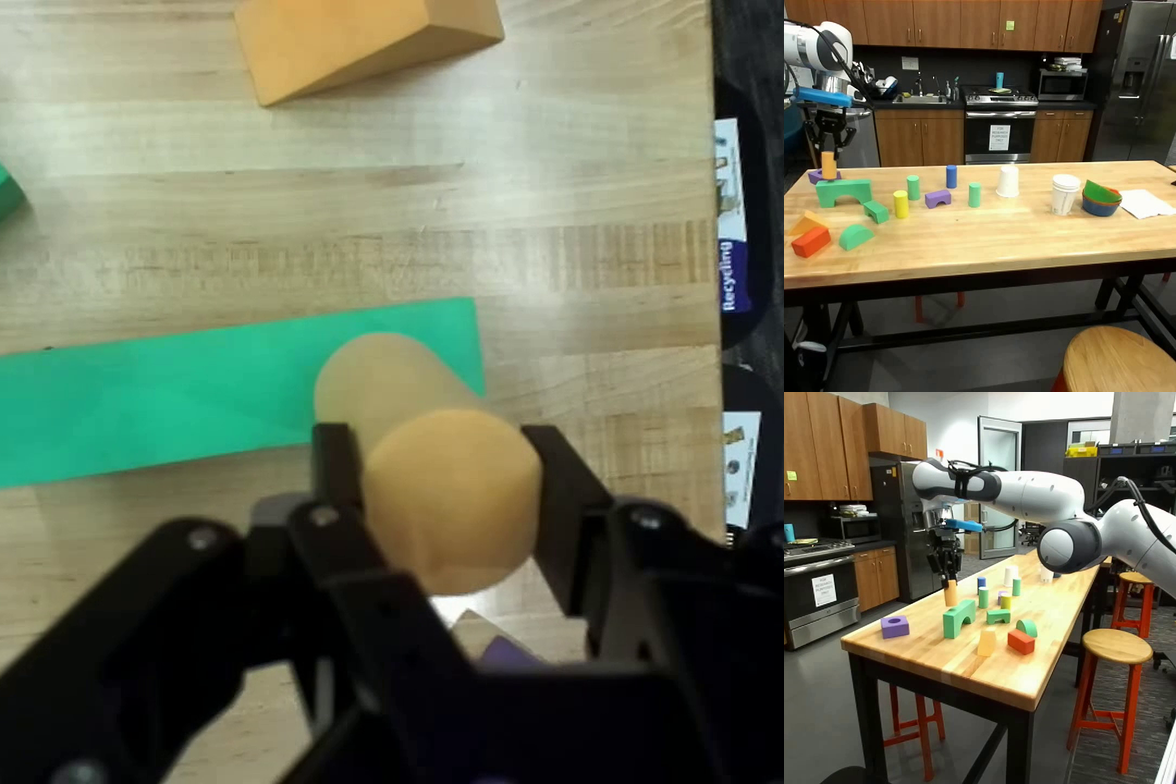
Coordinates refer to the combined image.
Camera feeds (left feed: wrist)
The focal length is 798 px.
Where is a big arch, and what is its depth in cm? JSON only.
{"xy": [142, 398], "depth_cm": 22.5}
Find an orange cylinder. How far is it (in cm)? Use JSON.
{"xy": [452, 521], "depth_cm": 14.7}
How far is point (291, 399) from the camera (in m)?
0.231
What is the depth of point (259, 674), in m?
0.310
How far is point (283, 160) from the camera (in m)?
0.305
